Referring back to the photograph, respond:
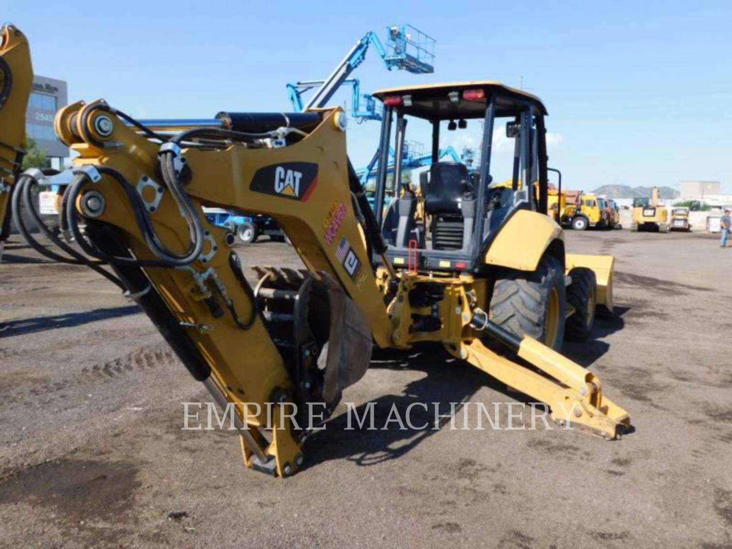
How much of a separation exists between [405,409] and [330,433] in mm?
788

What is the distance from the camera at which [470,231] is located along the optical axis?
18.1ft

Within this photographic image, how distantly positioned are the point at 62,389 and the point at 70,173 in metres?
3.41

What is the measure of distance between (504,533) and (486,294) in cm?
288

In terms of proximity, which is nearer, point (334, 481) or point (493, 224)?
point (334, 481)

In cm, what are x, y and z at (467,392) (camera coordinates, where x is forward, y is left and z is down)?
(541, -89, 102)

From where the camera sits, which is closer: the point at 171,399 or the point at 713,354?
the point at 171,399

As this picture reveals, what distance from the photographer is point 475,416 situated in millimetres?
4855

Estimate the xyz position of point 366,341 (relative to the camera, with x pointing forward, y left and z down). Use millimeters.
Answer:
(4051, -2, 438)

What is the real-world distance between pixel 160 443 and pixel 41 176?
226 centimetres

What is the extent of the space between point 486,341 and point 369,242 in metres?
1.69

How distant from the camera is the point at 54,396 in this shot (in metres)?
5.16

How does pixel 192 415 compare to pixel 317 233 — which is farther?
pixel 192 415

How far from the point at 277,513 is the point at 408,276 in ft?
8.02

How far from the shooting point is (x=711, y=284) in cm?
1352

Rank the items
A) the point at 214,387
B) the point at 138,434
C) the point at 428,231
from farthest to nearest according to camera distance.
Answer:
the point at 428,231 > the point at 138,434 > the point at 214,387

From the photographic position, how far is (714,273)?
51.9ft

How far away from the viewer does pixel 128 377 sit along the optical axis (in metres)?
5.69

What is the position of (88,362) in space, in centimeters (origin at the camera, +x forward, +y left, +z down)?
(622, 277, 88)

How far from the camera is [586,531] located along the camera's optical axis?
3236 millimetres

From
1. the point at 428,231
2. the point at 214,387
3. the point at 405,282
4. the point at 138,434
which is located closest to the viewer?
the point at 214,387

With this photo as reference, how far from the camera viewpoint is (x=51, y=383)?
5508 mm

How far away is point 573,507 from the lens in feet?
11.4
